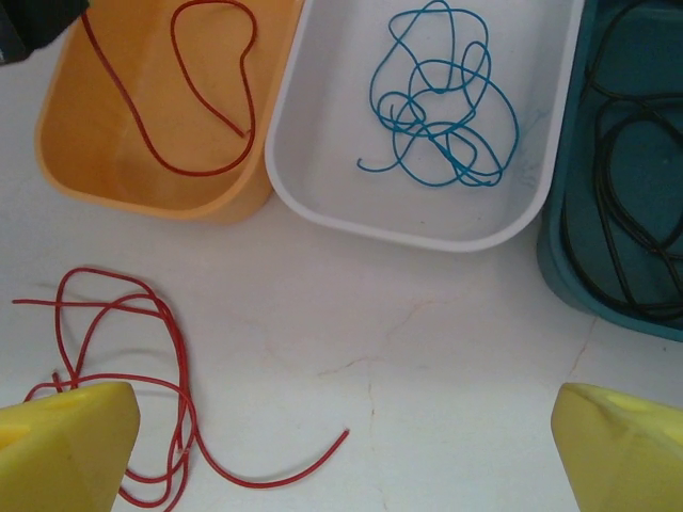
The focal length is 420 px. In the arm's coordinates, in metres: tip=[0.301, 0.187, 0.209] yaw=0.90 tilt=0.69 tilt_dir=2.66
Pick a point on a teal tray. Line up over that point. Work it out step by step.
Teal tray: pixel (566, 268)
Going straight down, the gripper lands at: (386, 365)
Error right in the image ≈ 0.095 m
Error up in the image ≈ 0.052 m
Image right, in the arm's axes = (cos(yaw), sin(yaw)) = (cos(0.90), sin(0.90)) = (0.622, 0.783)
Image up, in the arm's axes = (-sin(yaw), cos(yaw)) = (-0.783, 0.622)
Move = error right * image right + error up * image up = 0.095 * (0.622, 0.783) + 0.052 * (-0.783, 0.622) = (0.018, 0.107) m
New position = tip + move = (0.301, 0.187) + (0.018, 0.107) = (0.319, 0.294) m
Length of the move = sqrt(0.018^2 + 0.107^2) = 0.109 m
Lined up already (within 0.02 m)? 0.109 >= 0.02, so no
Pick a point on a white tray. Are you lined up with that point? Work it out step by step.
White tray: pixel (320, 182)
Going straight down, the gripper lands at: (386, 365)
Error right in the image ≈ -0.047 m
Error up in the image ≈ 0.130 m
Image right, in the arm's axes = (cos(yaw), sin(yaw)) = (cos(0.90), sin(0.90)) = (0.622, 0.783)
Image up, in the arm's axes = (-sin(yaw), cos(yaw)) = (-0.783, 0.622)
Move = error right * image right + error up * image up = -0.047 * (0.622, 0.783) + 0.130 * (-0.783, 0.622) = (-0.131, 0.044) m
New position = tip + move = (0.301, 0.187) + (-0.131, 0.044) = (0.170, 0.231) m
Length of the move = sqrt((-0.131)^2 + 0.044^2) = 0.138 m
Lined up (within 0.02 m)? 0.138 >= 0.02, so no
